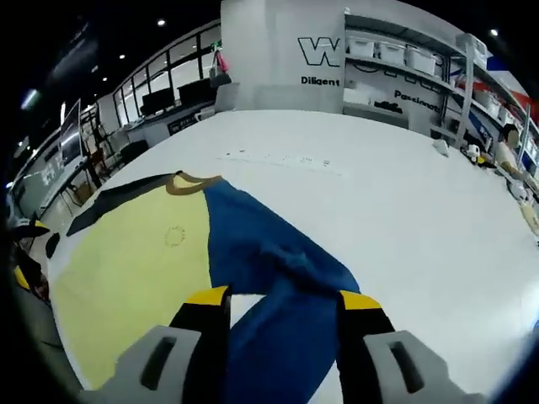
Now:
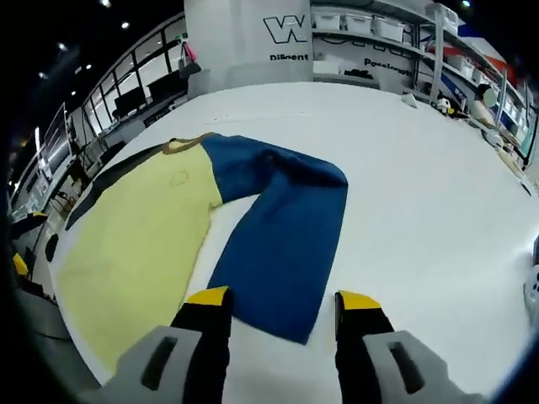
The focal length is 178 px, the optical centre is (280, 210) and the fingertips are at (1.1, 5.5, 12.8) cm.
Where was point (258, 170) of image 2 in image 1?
[257, 267]
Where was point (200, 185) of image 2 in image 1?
[193, 260]
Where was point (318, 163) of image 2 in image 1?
[330, 272]
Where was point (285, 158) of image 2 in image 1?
[290, 266]
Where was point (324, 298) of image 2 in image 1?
out of view
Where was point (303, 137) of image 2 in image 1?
[322, 207]
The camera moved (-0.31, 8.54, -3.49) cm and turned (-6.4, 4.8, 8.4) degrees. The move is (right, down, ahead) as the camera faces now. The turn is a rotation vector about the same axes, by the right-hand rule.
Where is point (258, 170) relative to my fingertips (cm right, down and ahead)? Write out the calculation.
In image 1: (257, 267)
Lens distortion: small
Without the rotation = (257, 267) rotated by (6.4, -4.8, -8.4) degrees = (250, 250)
Parallax in y = 250 - 170 = 80 px
Pixels from centre = 250 - 210 = 40 px
Depth = (focal length × move down - pixels from centre × move ahead) / parallax = (178 × 8.54 - 40 × (-3.49)) / 80 = (1520.12 - (-139.6)) / 80 = 1659.72 / 80 = 20.7 cm
Right of the camera = (x - centre x) × depth / focal length = (258 - 280) × 20.7 / 178 = -2.6 cm
Down from the camera = (y - centre y) × depth / focal length = (170 - 210) × 20.7 / 178 = -4.7 cm
Offset = (right, down, depth) - fingertips = (-2.6, -4.7, 20.7) - (1.1, 5.5, 12.8) = (-3.7, -10.2, 7.9) cm
Between the fingers? no
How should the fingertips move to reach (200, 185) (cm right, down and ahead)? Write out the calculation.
In image 1: (193, 260)
Lens distortion: too large to triangulate
Depth by eye ≈ 21.4 cm
Right of the camera ≈ -10.3 cm
Down from the camera ≈ -3.3 cm
Offset = (right, down, depth) - fingertips = (-10.3, -3.3, 21.4) - (1.1, 5.5, 12.8) = (-11.4, -8.8, 8.6) cm
Between the fingers? no
